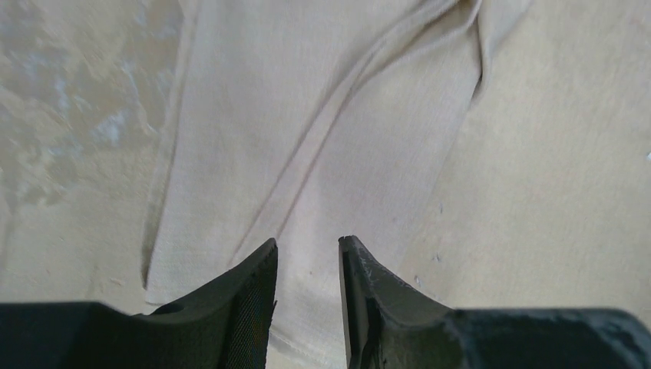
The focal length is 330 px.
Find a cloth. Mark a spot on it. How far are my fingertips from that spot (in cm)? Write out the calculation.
Where the fingertips would meet: at (313, 243), depth ≈ 14.8 cm
Cloth: at (338, 82), depth ≈ 21.0 cm
Ahead = object depth - fingertip depth = 21.0 - 14.8 = 6.2 cm
Right of the fingertips ≈ 1.3 cm
Down from the fingertips ≈ -9.2 cm
Distance = sqrt(ahead^2 + right^2 + down^2) = sqrt(6.2^2 + 1.3^2 + (-9.2)^2) = 11.2 cm
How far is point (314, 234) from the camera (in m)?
0.226
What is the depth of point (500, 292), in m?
0.241
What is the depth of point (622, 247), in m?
0.240
